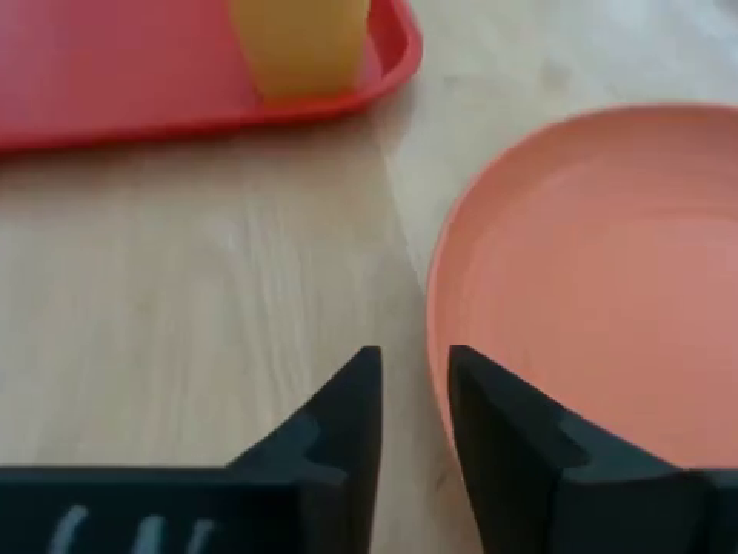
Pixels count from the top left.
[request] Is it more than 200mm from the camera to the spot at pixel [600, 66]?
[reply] Yep
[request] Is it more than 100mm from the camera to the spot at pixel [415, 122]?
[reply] Yep
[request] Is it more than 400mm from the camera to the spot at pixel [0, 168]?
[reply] Nope
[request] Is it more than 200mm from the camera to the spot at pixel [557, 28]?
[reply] Yep
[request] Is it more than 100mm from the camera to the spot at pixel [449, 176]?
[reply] Yep
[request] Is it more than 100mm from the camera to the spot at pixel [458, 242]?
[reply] Yep
